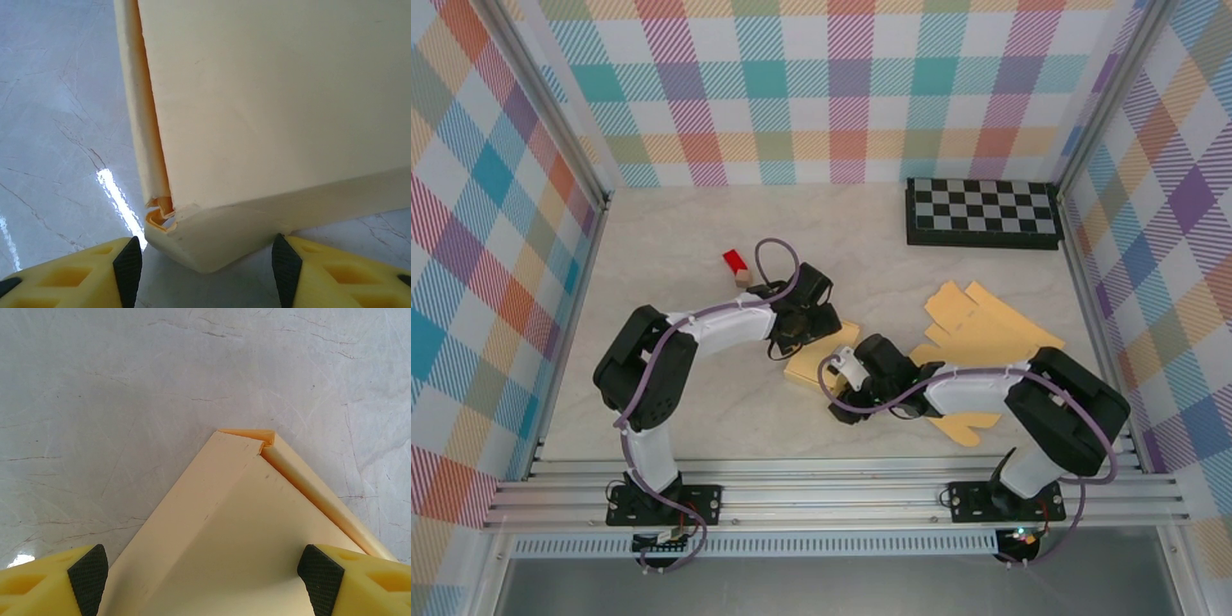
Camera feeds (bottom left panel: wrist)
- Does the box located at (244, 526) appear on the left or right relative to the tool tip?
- Right, that's it.
